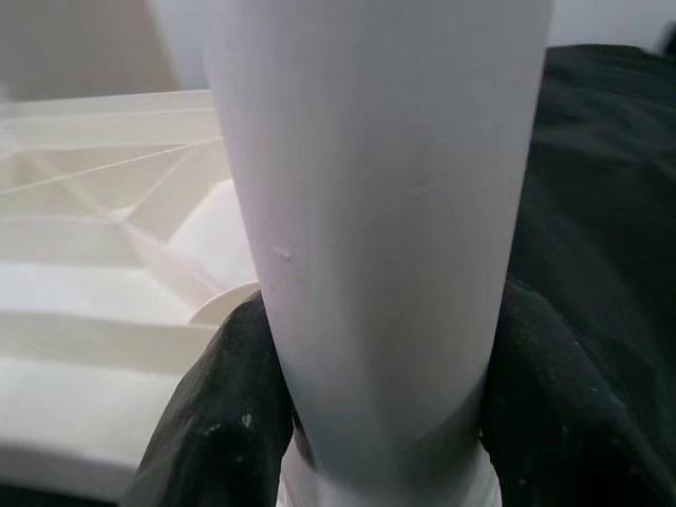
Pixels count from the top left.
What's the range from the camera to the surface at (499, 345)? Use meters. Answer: Approximately 0.063 m.
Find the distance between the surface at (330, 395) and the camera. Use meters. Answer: Approximately 0.062 m.
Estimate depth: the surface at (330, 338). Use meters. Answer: Approximately 0.057 m.
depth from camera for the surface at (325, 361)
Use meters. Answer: Approximately 0.059 m.
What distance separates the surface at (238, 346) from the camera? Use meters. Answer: Approximately 0.063 m.
